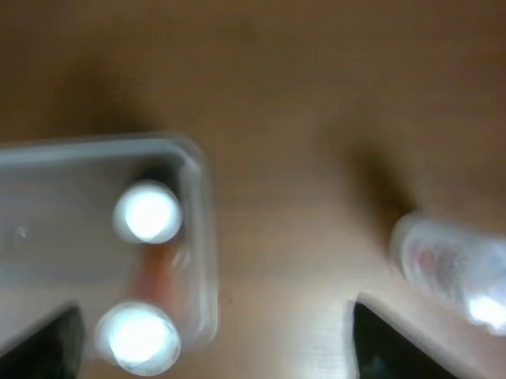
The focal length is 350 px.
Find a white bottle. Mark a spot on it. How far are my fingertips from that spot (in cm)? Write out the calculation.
Where the fingertips would meet: at (202, 323), depth ~ 9.5 cm
White bottle: at (465, 262), depth ~ 24.5 cm
Ahead = object depth - fingertip depth = 24.5 - 9.5 = 15.0 cm
Right of the fingertips ~ 18.4 cm
Down from the fingertips ~ 1.3 cm
Distance = sqrt(ahead**2 + right**2 + down**2) = sqrt(15.0**2 + 18.4**2 + 1.3**2) = 23.8 cm
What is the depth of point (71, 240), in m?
0.308
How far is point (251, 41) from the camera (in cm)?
29.1
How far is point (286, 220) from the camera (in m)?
0.312
